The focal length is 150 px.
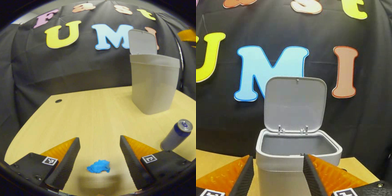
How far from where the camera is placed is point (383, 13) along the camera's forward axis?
67.7cm

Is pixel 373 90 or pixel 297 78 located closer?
pixel 297 78

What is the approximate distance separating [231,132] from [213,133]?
109 millimetres

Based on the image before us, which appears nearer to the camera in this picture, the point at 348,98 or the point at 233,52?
the point at 233,52

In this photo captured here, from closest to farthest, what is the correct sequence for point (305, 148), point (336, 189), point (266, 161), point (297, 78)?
point (336, 189) → point (266, 161) → point (297, 78) → point (305, 148)

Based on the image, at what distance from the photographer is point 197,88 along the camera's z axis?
0.614 meters

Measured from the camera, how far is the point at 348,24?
2.240 feet

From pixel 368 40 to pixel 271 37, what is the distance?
0.563m

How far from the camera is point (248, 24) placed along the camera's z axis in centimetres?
62.6

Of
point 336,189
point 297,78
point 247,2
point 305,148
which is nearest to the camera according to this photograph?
point 336,189

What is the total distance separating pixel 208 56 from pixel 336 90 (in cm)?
67.7

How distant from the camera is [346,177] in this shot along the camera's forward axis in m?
0.094

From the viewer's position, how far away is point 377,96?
72.3 centimetres

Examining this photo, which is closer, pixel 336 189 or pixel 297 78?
pixel 336 189

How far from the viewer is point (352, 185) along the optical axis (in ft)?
0.268

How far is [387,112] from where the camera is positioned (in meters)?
0.716

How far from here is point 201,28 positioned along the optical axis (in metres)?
0.588

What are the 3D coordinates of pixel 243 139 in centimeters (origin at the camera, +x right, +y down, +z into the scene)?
(-25.3, 24.2, 67.1)

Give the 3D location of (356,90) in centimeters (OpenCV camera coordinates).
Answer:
(34.2, -4.6, 72.7)

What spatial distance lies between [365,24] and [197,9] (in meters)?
1.044

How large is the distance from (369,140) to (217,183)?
864 mm

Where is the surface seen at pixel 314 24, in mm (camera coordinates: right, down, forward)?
(118, -434, 662)

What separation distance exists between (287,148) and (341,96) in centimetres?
42.1
